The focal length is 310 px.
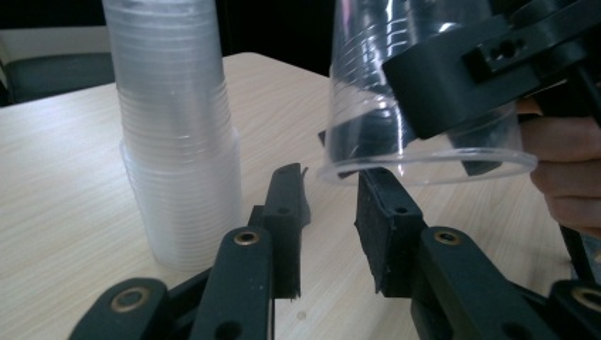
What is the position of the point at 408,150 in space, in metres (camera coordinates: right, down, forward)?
(0.033, -0.006, 0.093)

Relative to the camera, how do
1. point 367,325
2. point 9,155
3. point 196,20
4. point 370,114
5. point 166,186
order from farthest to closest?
point 9,155
point 367,325
point 166,186
point 196,20
point 370,114

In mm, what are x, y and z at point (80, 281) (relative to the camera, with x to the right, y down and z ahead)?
(-153, 77, 211)

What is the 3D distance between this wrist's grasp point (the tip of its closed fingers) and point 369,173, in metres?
0.019

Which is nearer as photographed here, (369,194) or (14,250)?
(369,194)

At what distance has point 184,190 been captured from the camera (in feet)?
0.589

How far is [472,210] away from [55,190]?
15.74 inches

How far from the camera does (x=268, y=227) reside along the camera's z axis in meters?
0.075

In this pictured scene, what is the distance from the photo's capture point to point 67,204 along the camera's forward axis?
0.266 metres

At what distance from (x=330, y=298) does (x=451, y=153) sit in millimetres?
163

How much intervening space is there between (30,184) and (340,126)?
31.5cm

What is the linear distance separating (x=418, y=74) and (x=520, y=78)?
0.030 m

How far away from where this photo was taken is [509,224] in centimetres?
29.9

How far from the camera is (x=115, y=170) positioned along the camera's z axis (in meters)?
0.308

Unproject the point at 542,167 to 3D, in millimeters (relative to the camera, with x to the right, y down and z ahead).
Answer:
(114, -1, 144)

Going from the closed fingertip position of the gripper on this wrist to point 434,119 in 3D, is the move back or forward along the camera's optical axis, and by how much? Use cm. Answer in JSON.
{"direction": "back", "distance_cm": 3.1}

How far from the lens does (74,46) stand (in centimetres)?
119.7

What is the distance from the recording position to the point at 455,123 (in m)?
0.080

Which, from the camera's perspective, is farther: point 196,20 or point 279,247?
point 196,20

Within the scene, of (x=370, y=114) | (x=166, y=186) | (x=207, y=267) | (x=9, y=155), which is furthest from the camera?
(x=9, y=155)

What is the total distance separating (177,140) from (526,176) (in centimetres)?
39.8

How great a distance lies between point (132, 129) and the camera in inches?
6.39

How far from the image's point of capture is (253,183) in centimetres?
31.2

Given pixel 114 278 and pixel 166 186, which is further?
pixel 114 278

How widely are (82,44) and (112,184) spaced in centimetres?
125.0

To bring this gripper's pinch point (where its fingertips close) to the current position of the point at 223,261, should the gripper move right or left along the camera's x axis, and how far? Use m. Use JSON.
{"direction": "left", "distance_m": 0.025}

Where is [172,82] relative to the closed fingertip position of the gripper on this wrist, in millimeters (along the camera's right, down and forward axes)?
(-73, -51, 38)
